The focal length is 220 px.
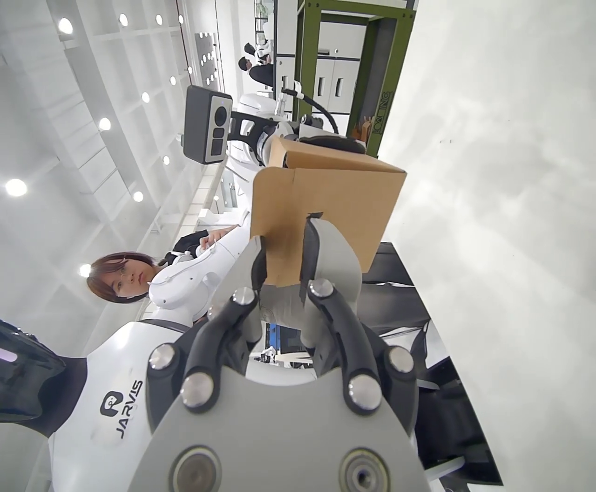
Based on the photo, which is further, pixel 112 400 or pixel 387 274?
pixel 387 274

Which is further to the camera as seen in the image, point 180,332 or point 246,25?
point 246,25

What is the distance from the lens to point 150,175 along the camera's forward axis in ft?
15.35

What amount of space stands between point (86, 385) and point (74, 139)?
4877 millimetres

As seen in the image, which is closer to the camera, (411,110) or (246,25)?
(411,110)

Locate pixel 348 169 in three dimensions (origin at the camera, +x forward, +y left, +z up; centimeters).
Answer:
(14.1, -3.8, 4.1)

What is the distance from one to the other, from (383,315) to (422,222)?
0.48m

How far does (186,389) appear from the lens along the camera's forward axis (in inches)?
2.12

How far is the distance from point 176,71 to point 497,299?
23.427ft

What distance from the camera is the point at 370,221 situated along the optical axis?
6.26 inches

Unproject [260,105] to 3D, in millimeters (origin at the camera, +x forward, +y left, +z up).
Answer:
(321, 42, 189)

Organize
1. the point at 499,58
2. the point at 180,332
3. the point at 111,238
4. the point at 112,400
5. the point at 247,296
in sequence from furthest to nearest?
the point at 111,238 > the point at 180,332 > the point at 112,400 > the point at 499,58 > the point at 247,296

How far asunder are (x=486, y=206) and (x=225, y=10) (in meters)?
6.79

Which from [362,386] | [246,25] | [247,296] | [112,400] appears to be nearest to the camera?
[362,386]

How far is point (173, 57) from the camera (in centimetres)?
516.1

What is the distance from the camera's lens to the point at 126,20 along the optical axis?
4.00 meters

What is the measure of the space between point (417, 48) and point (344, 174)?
0.44 metres

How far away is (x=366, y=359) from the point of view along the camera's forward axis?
62mm

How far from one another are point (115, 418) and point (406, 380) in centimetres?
40.6

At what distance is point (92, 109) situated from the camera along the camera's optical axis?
12.765 ft

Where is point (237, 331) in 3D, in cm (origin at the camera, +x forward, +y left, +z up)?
(7.6, 1.8, -3.4)

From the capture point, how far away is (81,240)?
3.52 m

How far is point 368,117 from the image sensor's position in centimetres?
97.9
